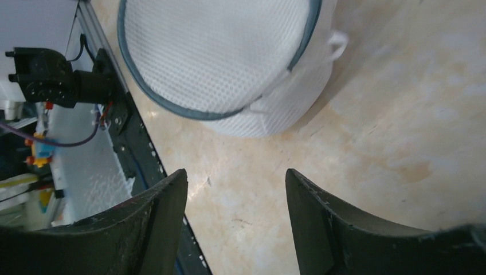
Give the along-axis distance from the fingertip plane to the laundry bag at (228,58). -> 7.6 centimeters
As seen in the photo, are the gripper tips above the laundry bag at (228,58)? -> no
